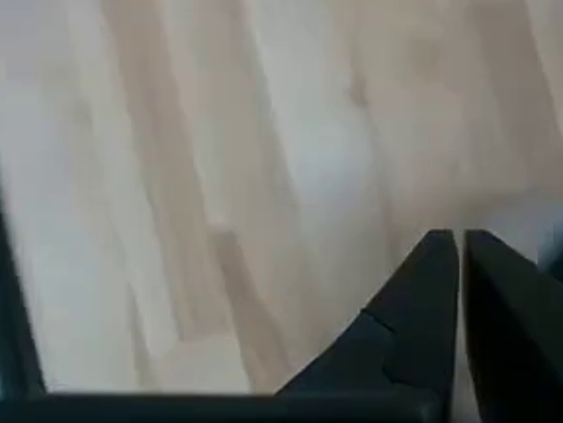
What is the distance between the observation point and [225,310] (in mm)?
325

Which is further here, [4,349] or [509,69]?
[4,349]

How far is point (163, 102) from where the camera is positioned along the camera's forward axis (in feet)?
1.071

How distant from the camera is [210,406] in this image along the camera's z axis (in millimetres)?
38

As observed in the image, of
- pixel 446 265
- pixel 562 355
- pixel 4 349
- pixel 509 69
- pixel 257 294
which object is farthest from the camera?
pixel 4 349

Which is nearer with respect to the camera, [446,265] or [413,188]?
[446,265]

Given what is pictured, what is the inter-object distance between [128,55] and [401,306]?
28.2 centimetres

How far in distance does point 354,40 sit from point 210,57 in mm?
72

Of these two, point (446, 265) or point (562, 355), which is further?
point (446, 265)

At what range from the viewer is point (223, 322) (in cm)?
32.5

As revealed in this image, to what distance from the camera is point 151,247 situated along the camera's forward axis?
0.331 meters

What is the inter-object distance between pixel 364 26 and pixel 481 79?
0.063 m

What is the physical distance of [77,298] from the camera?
1.114 feet

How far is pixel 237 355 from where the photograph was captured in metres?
0.325

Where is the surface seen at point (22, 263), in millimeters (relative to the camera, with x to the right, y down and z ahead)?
(-123, 24, 344)

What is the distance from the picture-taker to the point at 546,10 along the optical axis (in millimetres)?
286

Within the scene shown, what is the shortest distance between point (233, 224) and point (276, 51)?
0.087 meters

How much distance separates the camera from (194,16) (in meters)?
0.321

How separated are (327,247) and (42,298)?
0.142m

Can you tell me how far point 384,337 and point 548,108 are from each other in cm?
25.7

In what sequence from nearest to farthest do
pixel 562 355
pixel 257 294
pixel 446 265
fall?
1. pixel 562 355
2. pixel 446 265
3. pixel 257 294

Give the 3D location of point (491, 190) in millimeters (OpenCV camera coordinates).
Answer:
(101, -9, 296)

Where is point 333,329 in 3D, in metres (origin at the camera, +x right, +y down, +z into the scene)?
(0.026, 0.057, 0.315)
